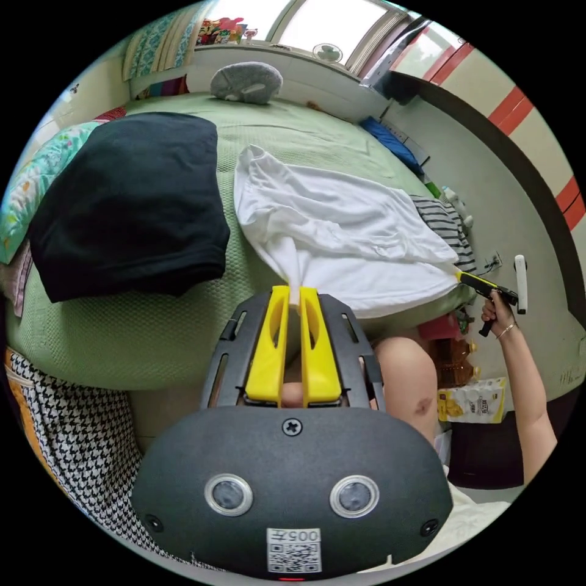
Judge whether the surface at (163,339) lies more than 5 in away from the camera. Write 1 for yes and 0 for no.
1
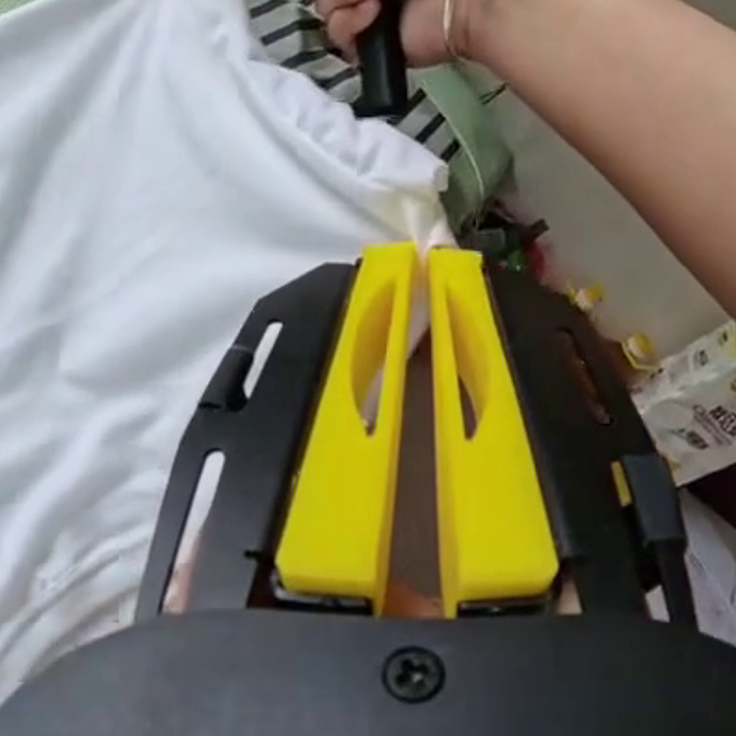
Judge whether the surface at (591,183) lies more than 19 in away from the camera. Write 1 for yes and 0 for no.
1
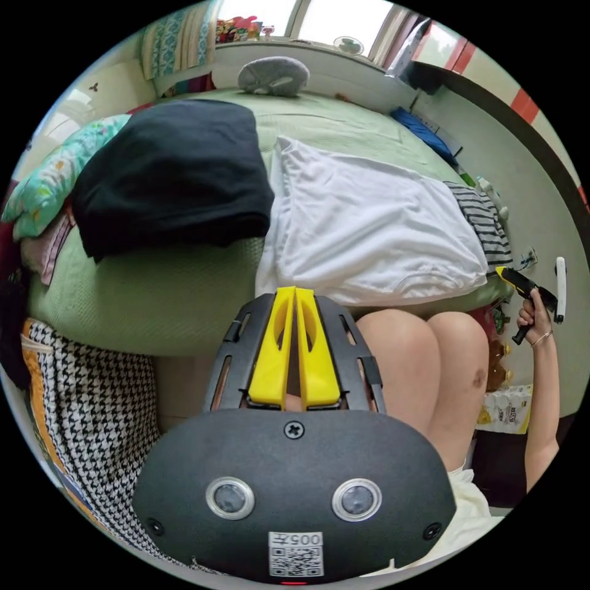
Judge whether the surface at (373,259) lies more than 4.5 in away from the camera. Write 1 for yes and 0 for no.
1
